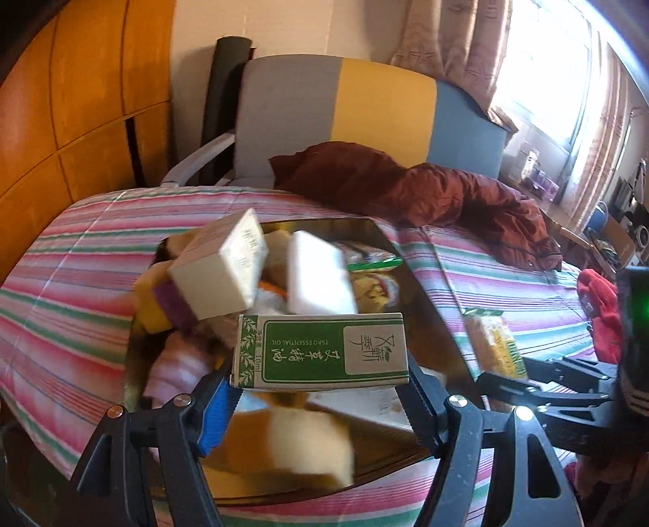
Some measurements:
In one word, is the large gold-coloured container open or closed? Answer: Open
Which is farther out, the point at (493, 345) or the gold tin box at (367, 232)? Answer: gold tin box
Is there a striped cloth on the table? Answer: Yes, there is.
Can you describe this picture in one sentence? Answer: A black gripper holds a small green and white box above a gold-coloured container of assorted items on a table with a striped cloth.
